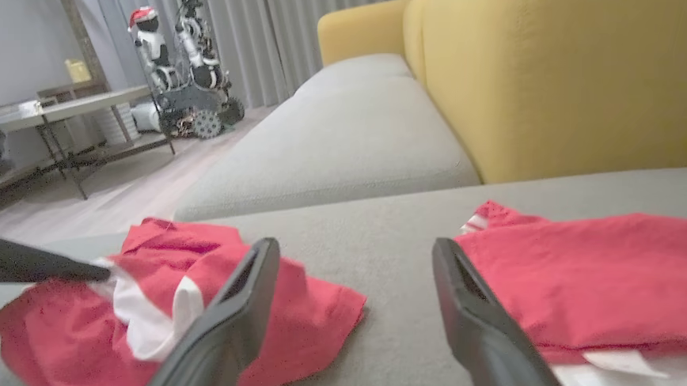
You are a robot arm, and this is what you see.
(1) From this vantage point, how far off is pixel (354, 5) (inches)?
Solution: 134.9 inches
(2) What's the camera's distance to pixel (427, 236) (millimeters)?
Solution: 354 millimeters
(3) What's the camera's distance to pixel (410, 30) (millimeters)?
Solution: 1933 millimeters
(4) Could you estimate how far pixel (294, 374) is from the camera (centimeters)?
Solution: 22.0 centimeters
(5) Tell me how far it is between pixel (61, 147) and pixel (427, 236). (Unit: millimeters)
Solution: 3071 millimeters
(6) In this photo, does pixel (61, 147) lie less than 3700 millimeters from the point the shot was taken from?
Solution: Yes
